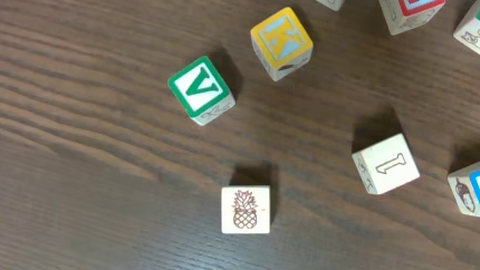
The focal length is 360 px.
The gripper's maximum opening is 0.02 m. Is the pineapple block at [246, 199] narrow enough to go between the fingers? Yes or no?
No.

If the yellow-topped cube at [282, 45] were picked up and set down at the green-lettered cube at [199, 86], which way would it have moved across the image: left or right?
Left.

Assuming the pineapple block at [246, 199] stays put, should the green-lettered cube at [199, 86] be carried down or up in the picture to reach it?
Down.

